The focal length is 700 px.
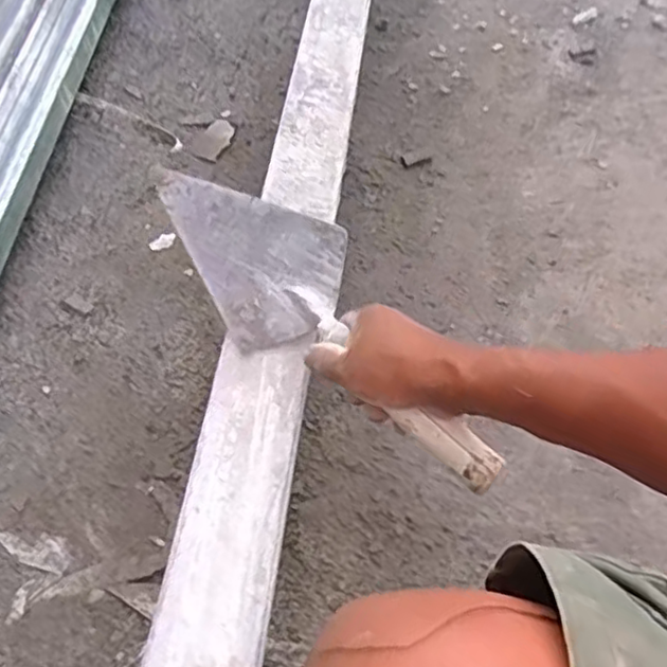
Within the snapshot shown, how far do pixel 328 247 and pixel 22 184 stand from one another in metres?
0.490

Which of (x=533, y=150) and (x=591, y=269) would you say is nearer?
(x=591, y=269)

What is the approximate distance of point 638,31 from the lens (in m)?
1.178

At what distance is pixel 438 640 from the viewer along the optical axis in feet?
0.851

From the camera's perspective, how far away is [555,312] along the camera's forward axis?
0.881 m

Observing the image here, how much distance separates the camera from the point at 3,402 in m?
0.780

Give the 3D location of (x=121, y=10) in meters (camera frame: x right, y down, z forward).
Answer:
(-0.370, -0.564, 1.224)

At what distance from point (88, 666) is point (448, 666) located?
51.5 centimetres

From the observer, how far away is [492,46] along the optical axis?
1163 mm

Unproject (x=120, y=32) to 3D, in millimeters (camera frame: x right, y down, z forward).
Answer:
(-360, -509, 1185)

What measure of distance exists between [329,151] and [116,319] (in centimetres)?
33.6

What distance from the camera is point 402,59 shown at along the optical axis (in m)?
1.159

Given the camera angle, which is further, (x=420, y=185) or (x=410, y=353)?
(x=420, y=185)

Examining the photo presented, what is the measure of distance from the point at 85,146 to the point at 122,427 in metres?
0.472

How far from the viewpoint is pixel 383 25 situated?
1.196m

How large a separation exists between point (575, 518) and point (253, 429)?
1.248ft

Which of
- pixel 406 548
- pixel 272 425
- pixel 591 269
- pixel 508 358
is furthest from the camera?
pixel 591 269

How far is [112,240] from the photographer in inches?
36.74

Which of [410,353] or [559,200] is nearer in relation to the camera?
[410,353]

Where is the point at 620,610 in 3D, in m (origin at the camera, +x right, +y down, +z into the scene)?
(0.115, 0.110, 0.280)

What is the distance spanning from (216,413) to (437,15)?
0.946 meters

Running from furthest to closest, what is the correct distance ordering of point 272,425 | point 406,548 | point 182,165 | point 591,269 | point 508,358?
point 182,165, point 591,269, point 406,548, point 272,425, point 508,358

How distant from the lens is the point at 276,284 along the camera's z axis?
1.952 feet
